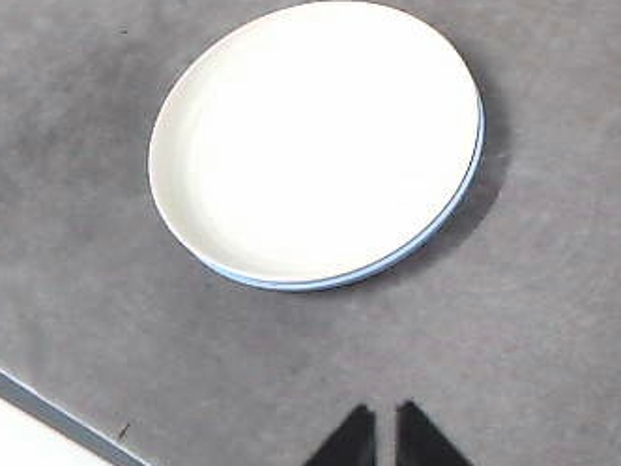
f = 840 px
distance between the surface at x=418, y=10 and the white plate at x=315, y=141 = 5.1 inches
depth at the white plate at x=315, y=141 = 20.8 inches
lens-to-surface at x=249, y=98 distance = 22.0 inches
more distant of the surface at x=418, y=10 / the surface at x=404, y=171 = the surface at x=418, y=10
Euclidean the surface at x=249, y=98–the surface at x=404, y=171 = 5.1 inches
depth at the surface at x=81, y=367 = 20.0 inches
